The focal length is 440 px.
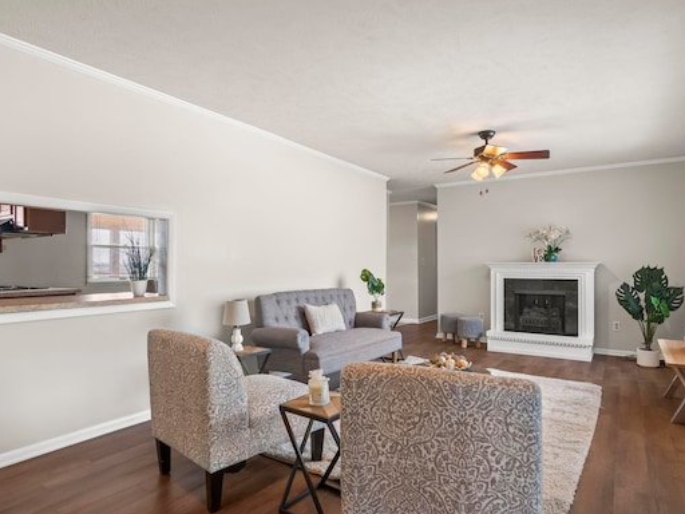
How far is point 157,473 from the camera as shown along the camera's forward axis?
8.82 ft

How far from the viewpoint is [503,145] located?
5.03 metres

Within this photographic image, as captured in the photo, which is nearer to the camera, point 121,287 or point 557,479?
point 557,479

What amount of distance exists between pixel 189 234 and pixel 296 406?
7.49 feet

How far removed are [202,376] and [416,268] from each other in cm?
736

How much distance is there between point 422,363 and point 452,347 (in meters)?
1.38

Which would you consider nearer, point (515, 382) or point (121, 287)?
point (515, 382)

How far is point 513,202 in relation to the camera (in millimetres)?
6690

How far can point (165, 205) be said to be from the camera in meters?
3.77

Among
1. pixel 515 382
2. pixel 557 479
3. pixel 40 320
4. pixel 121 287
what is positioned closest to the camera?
pixel 515 382

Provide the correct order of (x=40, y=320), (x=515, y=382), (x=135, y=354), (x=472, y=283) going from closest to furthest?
1. (x=515, y=382)
2. (x=40, y=320)
3. (x=135, y=354)
4. (x=472, y=283)

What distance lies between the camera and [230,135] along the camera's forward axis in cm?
435

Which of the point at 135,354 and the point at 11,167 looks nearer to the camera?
the point at 11,167

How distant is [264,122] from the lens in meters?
4.35

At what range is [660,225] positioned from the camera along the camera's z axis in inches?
222

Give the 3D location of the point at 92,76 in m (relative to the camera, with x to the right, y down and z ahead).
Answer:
(-1.81, -1.30, 3.27)

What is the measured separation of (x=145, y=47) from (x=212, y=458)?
8.29ft

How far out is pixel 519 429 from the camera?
1.42 m

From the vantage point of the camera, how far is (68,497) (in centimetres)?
244

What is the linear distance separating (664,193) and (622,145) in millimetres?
1268

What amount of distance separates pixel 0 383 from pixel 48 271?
276cm

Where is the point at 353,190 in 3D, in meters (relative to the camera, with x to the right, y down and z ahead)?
(0.17, -0.94, 6.21)

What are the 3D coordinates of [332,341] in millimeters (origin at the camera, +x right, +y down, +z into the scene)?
(-94, 848, 4351)
